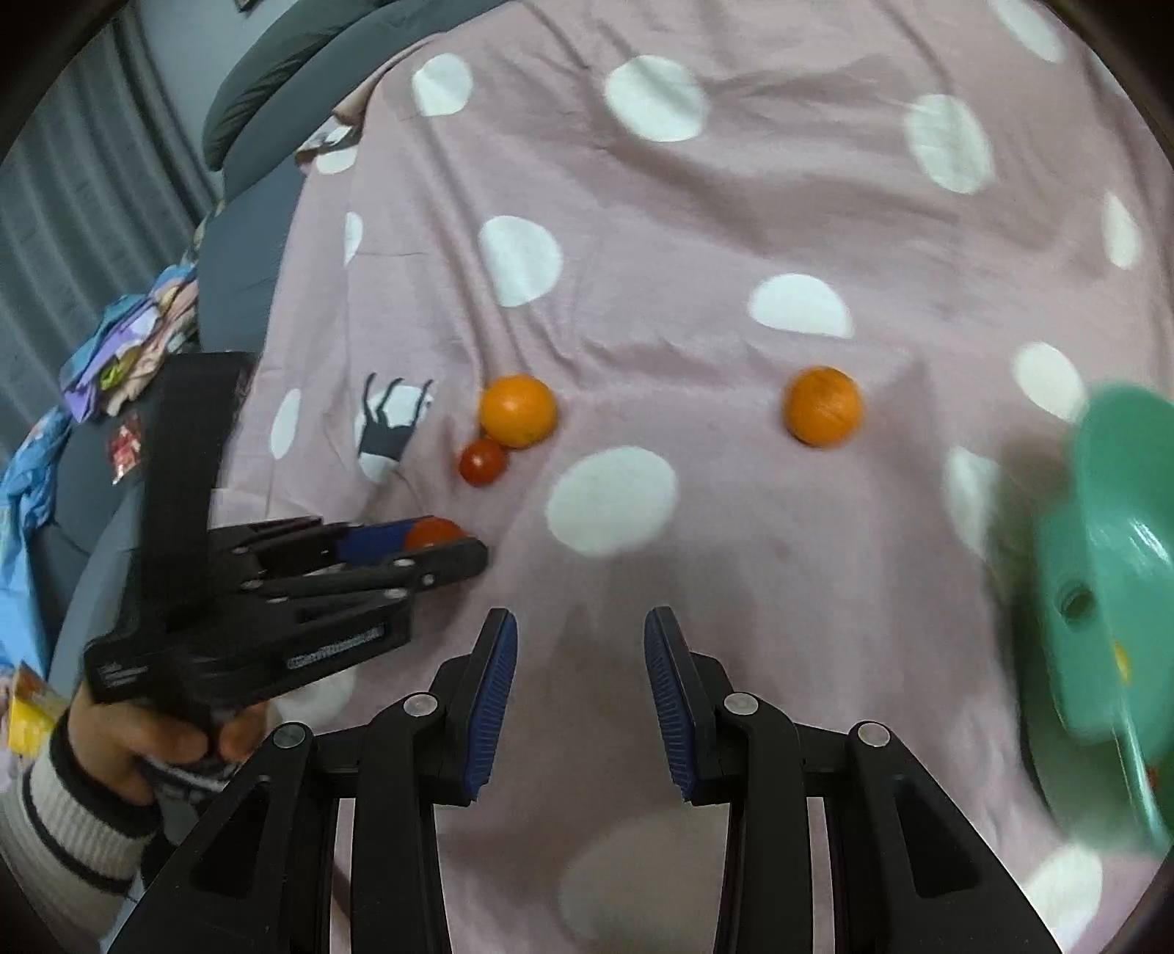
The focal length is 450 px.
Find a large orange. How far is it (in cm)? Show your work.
Position in the image: (519, 409)
Endpoints: (479, 412), (557, 412)
Size in pixels = 557 − 479 = 78 px
Physical size ≈ 4.5 cm
Depth = focal length × physical size / size in pixels = 450 × 4.5 / 78 = 26.0 cm
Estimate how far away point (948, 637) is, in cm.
11.0
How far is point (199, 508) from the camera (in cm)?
9.0
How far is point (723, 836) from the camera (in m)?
0.111
